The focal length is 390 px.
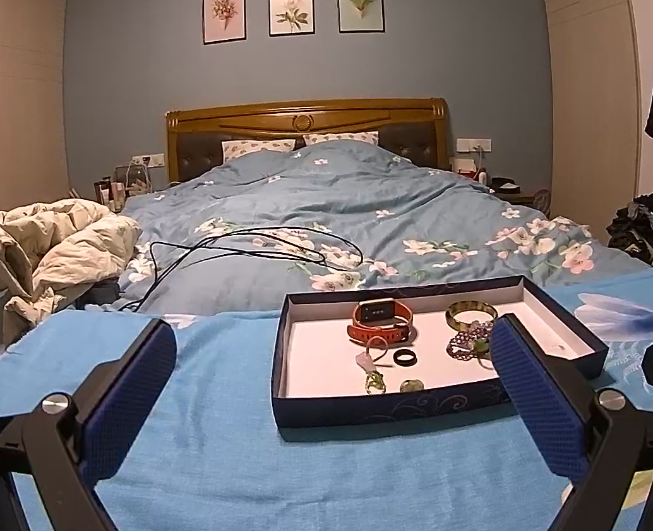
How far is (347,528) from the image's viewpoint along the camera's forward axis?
0.20m

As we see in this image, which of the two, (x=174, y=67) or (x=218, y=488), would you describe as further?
(x=174, y=67)

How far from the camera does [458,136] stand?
2386mm

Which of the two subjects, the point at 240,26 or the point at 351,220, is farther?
the point at 240,26

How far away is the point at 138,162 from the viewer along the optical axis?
7.933 feet

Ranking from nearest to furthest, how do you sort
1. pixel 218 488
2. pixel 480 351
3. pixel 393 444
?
pixel 218 488
pixel 393 444
pixel 480 351

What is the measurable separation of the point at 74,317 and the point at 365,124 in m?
2.14

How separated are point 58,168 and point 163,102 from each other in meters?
0.99

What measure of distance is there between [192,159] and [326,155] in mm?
940

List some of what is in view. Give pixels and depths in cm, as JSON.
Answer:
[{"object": "green pendant", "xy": [375, 380], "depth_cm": 33.9}]

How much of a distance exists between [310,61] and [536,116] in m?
1.63

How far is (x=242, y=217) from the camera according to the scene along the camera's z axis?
1064 mm

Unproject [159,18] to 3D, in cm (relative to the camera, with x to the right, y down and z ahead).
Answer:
(-117.3, -164.4, 209.2)

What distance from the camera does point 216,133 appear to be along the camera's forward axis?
228.4 cm

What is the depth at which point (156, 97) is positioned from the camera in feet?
7.54

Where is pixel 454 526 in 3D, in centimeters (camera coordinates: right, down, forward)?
(7.6, 16.4, 19.0)

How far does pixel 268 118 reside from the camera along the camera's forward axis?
2.28 metres

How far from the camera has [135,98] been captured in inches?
90.35
